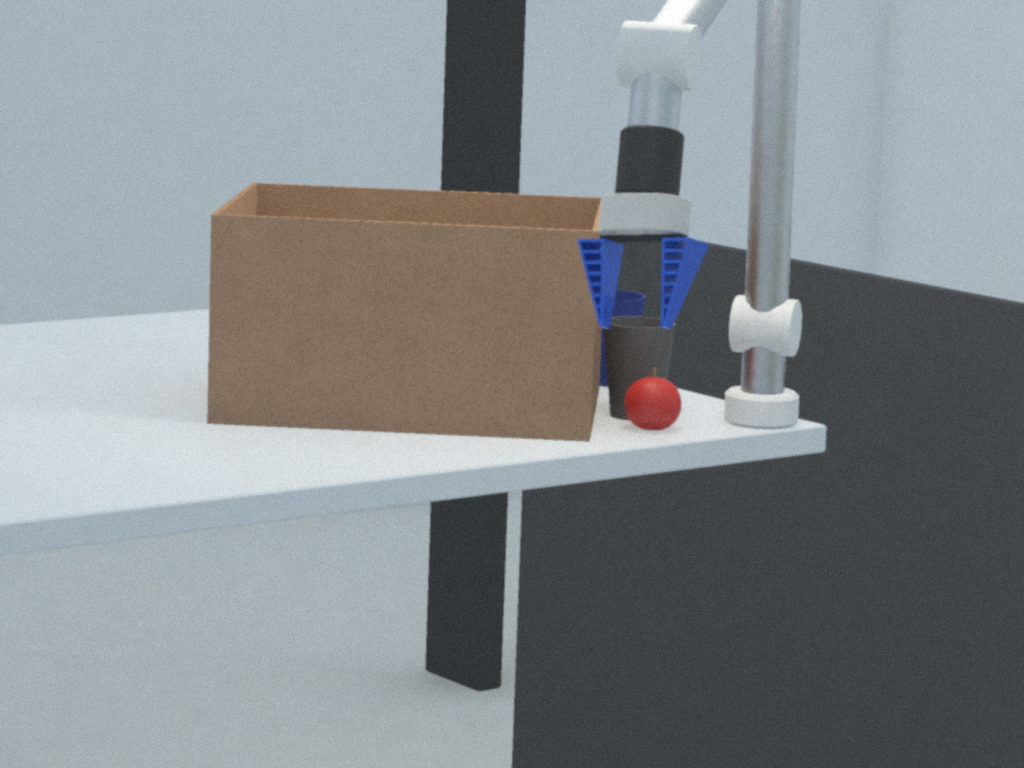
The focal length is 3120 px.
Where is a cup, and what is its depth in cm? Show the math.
Location: (634, 356)
Edges: (606, 364), (667, 372)
Size in pixels = √((667 − 606)² + (372 − 364)²) = 62 px
Physical size ≈ 6.7 cm
Distance from the camera = focal length × physical size / size in pixels = 3120 × 6.7 / 62 = 337.2 cm
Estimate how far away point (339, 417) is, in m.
3.252
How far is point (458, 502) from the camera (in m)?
5.635
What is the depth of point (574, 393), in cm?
323.3
